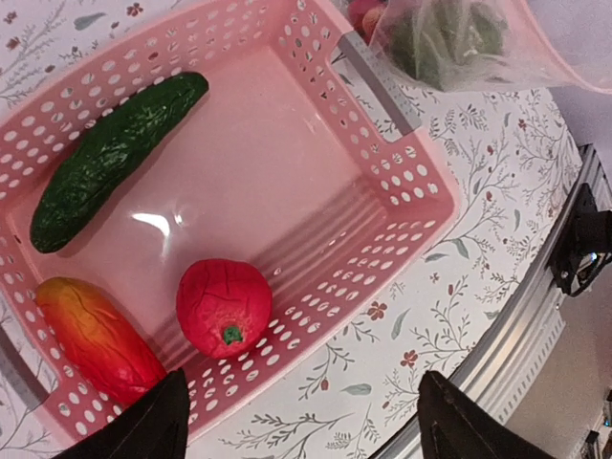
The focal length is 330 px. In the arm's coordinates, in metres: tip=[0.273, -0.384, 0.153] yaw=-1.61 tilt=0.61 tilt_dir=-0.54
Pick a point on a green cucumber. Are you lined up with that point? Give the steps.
Green cucumber: pixel (121, 139)
Where the gripper would land if lowered straight down: (254, 329)
Offset right in the picture ~ -0.087 m
Offset up in the picture ~ 0.116 m
Picture right, in the arm's axes = (cos(yaw), sin(yaw)) = (cos(-1.61), sin(-1.61)) = (-0.039, -0.999)
Picture up, in the arm's axes = (-sin(yaw), cos(yaw)) = (0.999, -0.039)
Move = offset right * picture right + offset up * picture up = -0.087 * (-0.039, -0.999) + 0.116 * (0.999, -0.039) = (0.119, 0.082) m
New position = tip + move = (0.273, -0.384) + (0.119, 0.082) = (0.392, -0.302) m
Length of the move = sqrt(0.119**2 + 0.082**2) = 0.145 m
Lined up (within 0.02 m)? 0.145 >= 0.02, so no
